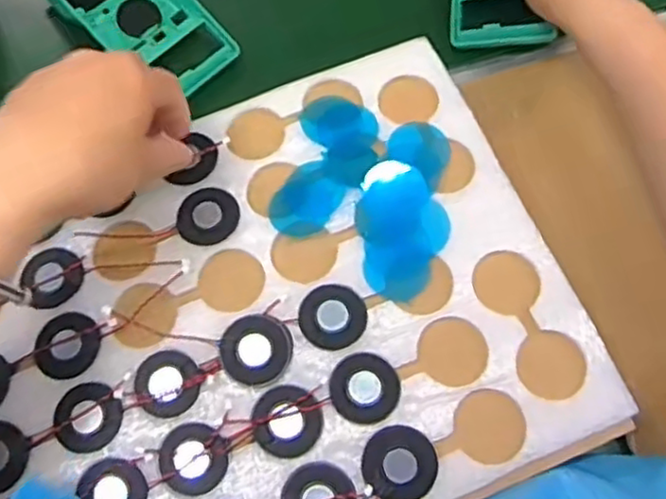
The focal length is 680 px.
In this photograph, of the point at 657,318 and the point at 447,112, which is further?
the point at 657,318

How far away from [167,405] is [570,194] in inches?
12.37

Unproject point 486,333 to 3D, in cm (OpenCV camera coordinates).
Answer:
(7.7, 4.2, 34.5)

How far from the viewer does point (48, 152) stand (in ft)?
0.87

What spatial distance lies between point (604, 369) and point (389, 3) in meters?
0.37

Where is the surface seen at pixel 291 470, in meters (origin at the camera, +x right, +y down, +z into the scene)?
(-0.020, 0.105, 0.325)

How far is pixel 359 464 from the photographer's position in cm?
32.6

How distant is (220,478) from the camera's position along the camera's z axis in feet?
1.07

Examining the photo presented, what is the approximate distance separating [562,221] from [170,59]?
333 millimetres

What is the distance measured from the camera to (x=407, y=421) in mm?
331

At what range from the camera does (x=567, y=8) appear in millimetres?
448

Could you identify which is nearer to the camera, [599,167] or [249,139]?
[249,139]

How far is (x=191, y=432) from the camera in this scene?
33.3 cm

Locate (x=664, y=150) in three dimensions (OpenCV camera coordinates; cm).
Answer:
(20.2, -6.0, 41.7)

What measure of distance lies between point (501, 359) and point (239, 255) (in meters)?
0.14

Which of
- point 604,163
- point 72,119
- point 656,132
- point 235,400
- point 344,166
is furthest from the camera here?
point 604,163

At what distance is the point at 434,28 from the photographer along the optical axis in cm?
54.9

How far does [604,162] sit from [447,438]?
0.821 feet

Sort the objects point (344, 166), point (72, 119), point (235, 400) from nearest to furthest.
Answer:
point (72, 119), point (235, 400), point (344, 166)

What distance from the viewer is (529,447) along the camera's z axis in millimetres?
326

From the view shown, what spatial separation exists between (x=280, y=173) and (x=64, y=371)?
15.4 cm

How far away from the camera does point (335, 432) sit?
33.1 cm

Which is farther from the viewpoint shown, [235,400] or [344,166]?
[344,166]
